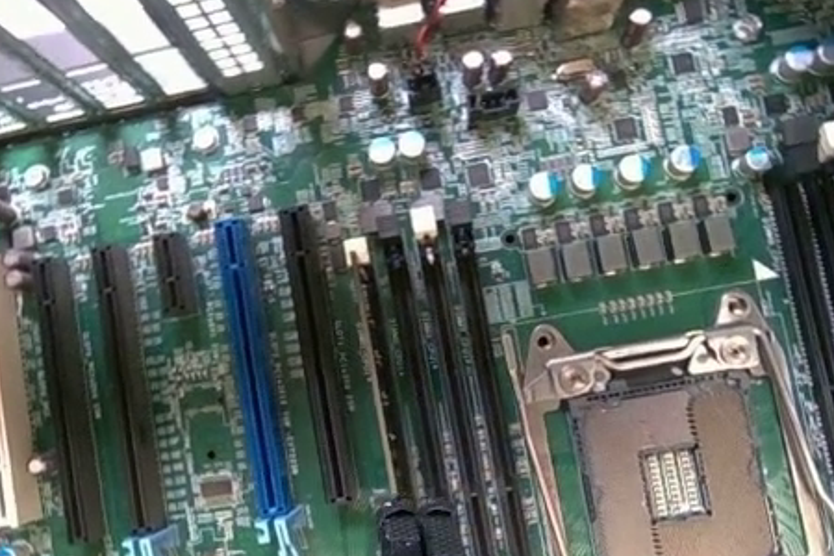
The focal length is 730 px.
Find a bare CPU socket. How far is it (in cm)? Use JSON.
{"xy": [677, 475], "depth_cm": 21.0}
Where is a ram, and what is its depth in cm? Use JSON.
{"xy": [375, 364], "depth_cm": 22.0}
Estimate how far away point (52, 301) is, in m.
0.226
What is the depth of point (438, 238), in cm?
22.1
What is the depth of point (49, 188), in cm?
24.0
